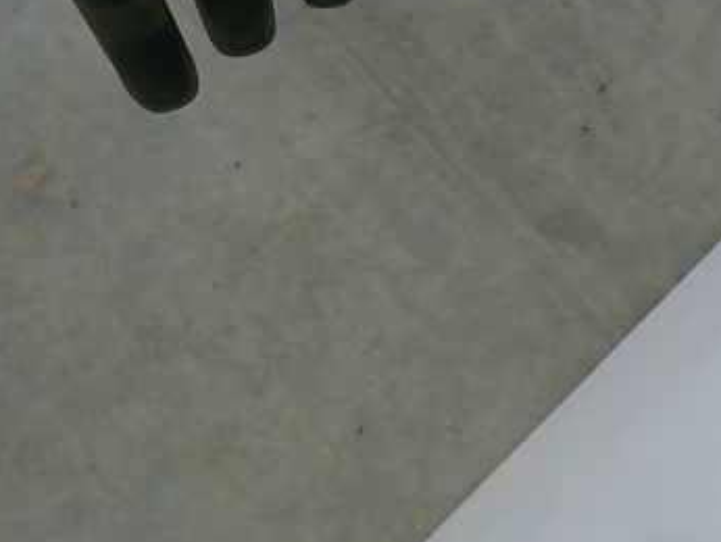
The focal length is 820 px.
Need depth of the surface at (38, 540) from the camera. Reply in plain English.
From the viewpoint of this photo, the surface at (38, 540) is 0.638 metres away.
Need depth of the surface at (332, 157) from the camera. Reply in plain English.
From the viewpoint of this photo, the surface at (332, 157) is 0.666 metres away.
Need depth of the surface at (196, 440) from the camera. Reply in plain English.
From the viewpoint of this photo, the surface at (196, 440) is 0.648 metres away.
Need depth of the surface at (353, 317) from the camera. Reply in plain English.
From the viewpoint of this photo, the surface at (353, 317) is 0.661 metres away.
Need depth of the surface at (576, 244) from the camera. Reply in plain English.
From the viewpoint of this photo, the surface at (576, 244) is 0.676 metres away.
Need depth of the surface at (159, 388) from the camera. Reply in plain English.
From the viewpoint of this photo, the surface at (159, 388) is 0.648 metres away.
